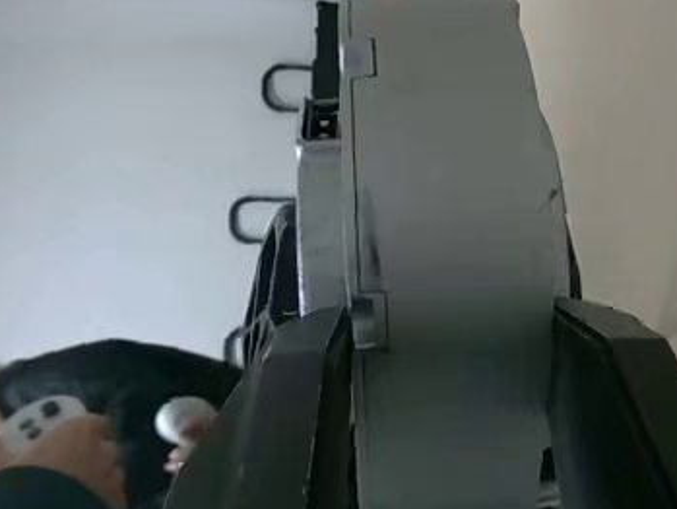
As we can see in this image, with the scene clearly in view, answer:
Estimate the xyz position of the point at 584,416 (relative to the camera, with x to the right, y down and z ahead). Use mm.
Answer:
(26, 17, 81)

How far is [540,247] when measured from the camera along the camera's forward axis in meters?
0.093

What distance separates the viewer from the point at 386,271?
92 mm

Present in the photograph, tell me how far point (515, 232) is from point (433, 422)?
0.089 ft

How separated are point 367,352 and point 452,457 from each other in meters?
0.020

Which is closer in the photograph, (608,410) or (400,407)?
(608,410)

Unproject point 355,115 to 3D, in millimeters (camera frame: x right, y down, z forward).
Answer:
(2, -18, 100)

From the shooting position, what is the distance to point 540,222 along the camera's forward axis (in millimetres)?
93

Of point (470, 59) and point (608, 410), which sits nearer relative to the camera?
point (608, 410)

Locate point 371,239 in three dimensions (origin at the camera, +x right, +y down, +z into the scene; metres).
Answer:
(0.004, -0.002, 0.092)

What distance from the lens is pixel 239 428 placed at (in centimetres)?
7.1

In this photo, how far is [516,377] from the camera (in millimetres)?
96

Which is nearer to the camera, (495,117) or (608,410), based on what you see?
(608,410)

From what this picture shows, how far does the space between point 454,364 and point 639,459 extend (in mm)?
31

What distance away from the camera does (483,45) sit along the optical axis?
0.354 ft

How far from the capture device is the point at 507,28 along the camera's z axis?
111mm

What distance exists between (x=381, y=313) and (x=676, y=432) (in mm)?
36

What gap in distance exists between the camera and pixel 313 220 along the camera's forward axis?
11.1 cm

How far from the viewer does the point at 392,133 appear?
98 mm

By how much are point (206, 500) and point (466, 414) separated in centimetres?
4.4

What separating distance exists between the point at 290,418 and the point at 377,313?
2.4 centimetres
